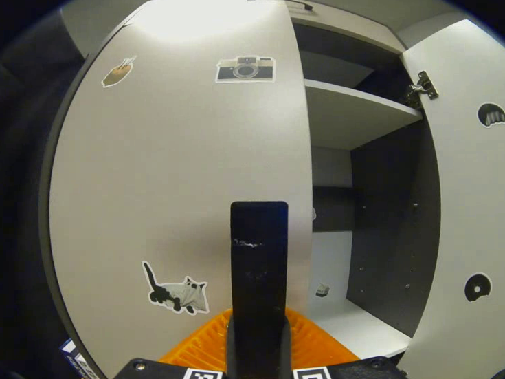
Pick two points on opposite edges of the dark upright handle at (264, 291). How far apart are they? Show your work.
True size ≈ 2.9 cm
Edges: (231, 291), (286, 291)
Apparent size = 286 − 231 = 55 px
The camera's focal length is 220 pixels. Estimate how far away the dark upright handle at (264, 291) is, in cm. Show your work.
Depth = focal length × true size ÷ apparent size = 220 × 2.9 ÷ 55 = 11.6 cm
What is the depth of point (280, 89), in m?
0.152
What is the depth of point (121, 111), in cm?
15.4
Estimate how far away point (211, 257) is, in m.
0.159
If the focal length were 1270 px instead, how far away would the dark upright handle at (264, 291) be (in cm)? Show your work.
Depth = focal length × true size ÷ apparent size = 1270 × 2.9 ÷ 55 = 67.0 cm
